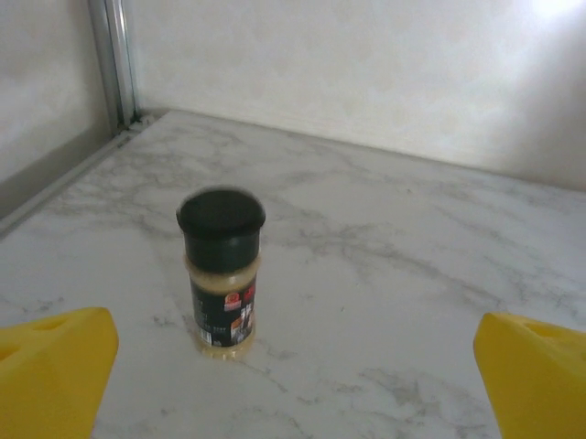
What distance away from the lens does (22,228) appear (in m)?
0.293

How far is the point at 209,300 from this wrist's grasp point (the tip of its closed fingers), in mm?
104

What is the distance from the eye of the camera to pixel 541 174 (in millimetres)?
474

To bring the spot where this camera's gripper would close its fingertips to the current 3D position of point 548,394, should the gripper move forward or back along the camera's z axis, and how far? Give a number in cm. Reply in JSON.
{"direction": "back", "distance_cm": 2.7}

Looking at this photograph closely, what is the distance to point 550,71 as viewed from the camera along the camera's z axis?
1.318ft

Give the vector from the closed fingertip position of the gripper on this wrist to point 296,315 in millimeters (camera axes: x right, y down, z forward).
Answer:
(2, 41, 162)

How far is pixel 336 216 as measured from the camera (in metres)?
0.358

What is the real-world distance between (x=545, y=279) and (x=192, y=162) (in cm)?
37.2

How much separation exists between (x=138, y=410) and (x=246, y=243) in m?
0.113

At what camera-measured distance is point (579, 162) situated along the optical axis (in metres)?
0.455

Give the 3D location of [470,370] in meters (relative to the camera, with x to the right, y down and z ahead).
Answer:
(0.120, 0.103, 0.238)

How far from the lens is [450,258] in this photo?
0.329 meters

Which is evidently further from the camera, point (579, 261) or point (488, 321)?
point (579, 261)

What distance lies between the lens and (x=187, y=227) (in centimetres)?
16.7

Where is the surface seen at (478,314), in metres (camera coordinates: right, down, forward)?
(0.146, 0.076, 0.279)

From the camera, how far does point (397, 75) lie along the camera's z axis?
17.06 inches

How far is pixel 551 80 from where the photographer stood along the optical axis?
0.407m

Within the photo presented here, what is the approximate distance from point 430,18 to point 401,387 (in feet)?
1.241

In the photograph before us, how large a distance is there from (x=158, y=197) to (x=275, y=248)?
0.129m

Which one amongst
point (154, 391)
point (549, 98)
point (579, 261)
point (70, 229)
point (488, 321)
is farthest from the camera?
point (549, 98)

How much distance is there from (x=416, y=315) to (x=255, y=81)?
35.3cm

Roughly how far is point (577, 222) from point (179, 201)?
1.444ft

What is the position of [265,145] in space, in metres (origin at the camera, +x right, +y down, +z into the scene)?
(-0.034, -0.092, 0.459)

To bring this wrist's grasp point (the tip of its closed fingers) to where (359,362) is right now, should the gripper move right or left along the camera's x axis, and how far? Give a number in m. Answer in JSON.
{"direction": "right", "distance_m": 0.043}

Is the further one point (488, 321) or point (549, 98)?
point (549, 98)

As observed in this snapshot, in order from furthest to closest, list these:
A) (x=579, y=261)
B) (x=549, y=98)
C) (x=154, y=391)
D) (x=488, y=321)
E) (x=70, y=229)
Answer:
1. (x=549, y=98)
2. (x=579, y=261)
3. (x=70, y=229)
4. (x=154, y=391)
5. (x=488, y=321)

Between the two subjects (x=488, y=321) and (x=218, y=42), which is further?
(x=218, y=42)
